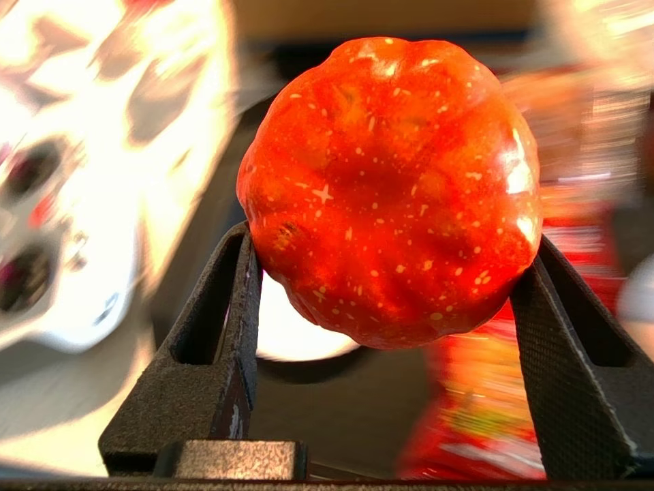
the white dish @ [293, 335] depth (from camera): 27.0 cm.
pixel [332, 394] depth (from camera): 25.2 cm.
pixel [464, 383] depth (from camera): 21.6 cm.
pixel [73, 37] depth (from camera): 48.4 cm.
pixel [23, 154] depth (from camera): 32.5 cm.
